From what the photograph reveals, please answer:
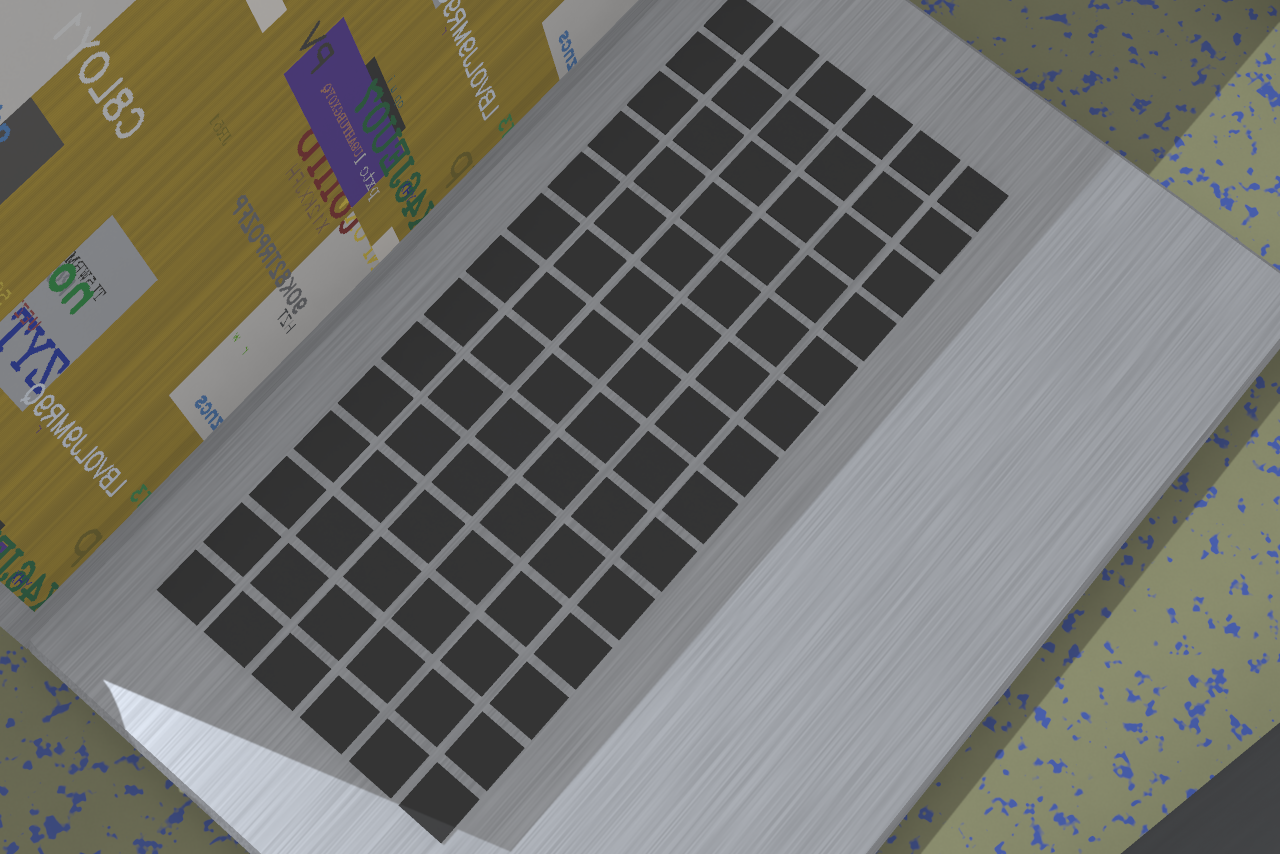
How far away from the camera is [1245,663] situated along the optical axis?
583mm

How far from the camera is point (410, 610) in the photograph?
0.57 m

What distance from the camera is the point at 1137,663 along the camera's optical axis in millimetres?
582

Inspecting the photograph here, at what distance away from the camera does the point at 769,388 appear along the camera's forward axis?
1.954ft

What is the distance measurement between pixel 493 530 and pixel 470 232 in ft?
0.32

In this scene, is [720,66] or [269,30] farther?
[720,66]

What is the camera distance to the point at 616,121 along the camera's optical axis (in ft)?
2.04

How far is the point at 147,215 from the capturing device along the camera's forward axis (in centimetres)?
50.6

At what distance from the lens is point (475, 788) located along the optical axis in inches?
21.83

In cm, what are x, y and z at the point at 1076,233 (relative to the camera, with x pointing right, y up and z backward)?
(13.6, 6.0, -61.4)

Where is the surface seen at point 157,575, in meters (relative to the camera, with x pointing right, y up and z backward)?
(-0.140, -0.043, -0.573)

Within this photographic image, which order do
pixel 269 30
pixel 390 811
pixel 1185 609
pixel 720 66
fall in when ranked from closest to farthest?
pixel 269 30
pixel 390 811
pixel 1185 609
pixel 720 66

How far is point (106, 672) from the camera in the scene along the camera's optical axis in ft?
1.85

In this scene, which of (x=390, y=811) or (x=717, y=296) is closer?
(x=390, y=811)

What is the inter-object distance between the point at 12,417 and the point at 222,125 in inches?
3.65

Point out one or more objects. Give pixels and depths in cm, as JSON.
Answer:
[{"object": "laptop", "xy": [572, 405], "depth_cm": 59.2}]

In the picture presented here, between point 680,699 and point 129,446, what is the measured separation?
17.1 cm

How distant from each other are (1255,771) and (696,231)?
9.26 inches
